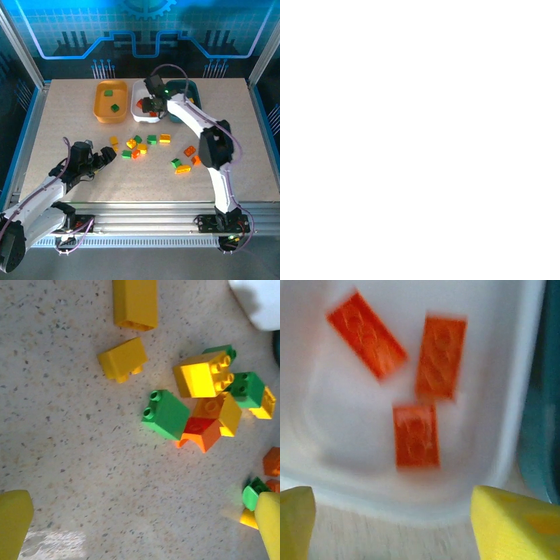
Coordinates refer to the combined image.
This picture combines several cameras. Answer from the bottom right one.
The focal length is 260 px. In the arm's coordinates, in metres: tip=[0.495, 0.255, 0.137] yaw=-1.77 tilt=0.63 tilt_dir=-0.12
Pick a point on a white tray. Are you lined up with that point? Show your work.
White tray: pixel (293, 439)
Going straight down, the gripper lands at: (400, 472)
Offset right in the image ≈ -0.081 m
Offset up in the image ≈ 0.024 m
Image right, in the arm's axes = (cos(yaw), sin(yaw)) = (cos(-1.77), sin(-1.77)) = (-0.198, -0.980)
Image up, in the arm's axes = (-sin(yaw), cos(yaw)) = (0.980, -0.198)
Move = offset right × image right + offset up × image up = -0.081 × (-0.198, -0.980) + 0.024 × (0.980, -0.198) = (0.040, 0.075) m
Target = tip + move = (0.495, 0.255) + (0.040, 0.075) = (0.535, 0.330) m
Distance to move = √(0.040² + 0.075²) = 0.085 m
Lined up (within 0.02 m)? 0.085 ≥ 0.02, so no
